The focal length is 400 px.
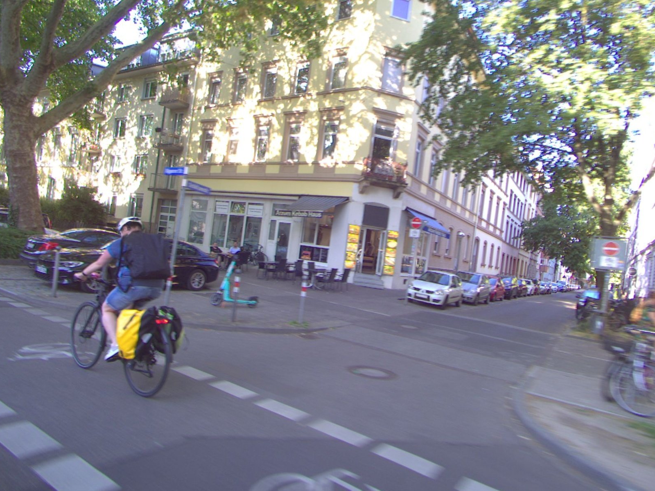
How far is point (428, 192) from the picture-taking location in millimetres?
22942

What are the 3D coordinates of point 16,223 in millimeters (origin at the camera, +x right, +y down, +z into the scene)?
(-10525, -716, 14389)

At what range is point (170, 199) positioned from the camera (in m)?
28.1

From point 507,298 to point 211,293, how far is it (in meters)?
23.6

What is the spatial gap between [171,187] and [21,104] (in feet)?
44.4

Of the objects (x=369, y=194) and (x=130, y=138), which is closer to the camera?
(x=369, y=194)

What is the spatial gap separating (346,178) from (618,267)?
12.1 meters

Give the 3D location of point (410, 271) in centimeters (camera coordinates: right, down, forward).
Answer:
(468, 138, 2243)

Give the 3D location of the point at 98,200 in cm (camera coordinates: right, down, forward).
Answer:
(-1457, -274, 2674)

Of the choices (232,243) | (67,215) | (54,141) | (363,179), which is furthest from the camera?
(54,141)

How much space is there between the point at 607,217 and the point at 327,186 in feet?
40.0

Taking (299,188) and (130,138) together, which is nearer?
(299,188)

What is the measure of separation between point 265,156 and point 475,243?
19.0 m

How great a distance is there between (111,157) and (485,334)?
32.2m

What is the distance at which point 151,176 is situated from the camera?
29414mm

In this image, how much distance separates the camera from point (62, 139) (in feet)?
123

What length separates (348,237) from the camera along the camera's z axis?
19.6 meters

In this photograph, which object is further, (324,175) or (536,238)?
(536,238)

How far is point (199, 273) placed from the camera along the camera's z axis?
40.3ft

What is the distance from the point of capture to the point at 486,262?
36.1 m

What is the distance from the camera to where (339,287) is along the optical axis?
697 inches

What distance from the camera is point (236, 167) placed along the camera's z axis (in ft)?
80.4

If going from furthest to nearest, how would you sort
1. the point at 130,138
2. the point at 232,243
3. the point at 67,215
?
the point at 130,138
the point at 67,215
the point at 232,243
